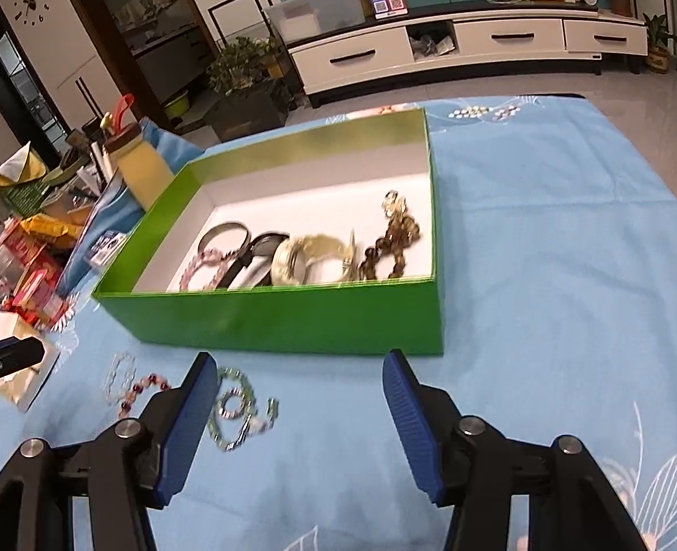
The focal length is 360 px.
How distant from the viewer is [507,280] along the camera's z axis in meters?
0.235

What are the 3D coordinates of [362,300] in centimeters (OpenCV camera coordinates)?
(1.3, 1.3, 18.2)

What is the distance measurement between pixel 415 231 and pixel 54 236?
53.5cm

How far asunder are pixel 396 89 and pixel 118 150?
164.0cm

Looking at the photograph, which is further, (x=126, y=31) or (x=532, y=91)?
(x=126, y=31)

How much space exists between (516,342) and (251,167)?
0.313 metres

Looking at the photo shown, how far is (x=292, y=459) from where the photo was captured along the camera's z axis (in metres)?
0.194

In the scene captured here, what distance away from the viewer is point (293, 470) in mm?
189

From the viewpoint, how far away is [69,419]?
25.5cm

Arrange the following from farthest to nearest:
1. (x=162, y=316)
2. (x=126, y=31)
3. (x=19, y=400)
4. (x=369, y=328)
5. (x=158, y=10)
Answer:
(x=158, y=10)
(x=126, y=31)
(x=19, y=400)
(x=162, y=316)
(x=369, y=328)

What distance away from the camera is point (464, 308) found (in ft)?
0.764

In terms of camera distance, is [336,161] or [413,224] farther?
[336,161]

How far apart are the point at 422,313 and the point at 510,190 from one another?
18.9 cm

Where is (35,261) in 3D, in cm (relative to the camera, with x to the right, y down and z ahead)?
(-49.4, -2.0, 42.6)

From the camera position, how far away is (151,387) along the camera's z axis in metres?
0.260

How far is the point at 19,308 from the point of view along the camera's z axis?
1.101ft

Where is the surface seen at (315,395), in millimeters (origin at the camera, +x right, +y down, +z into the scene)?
(-14, 78, 221)

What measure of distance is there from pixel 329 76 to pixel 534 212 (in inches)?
66.76

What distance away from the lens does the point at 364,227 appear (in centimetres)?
31.8

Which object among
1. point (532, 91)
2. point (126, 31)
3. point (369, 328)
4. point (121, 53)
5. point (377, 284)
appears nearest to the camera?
point (377, 284)

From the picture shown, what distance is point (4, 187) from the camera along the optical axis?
17.63 inches

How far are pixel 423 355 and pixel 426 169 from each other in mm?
200

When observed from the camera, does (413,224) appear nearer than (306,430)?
No
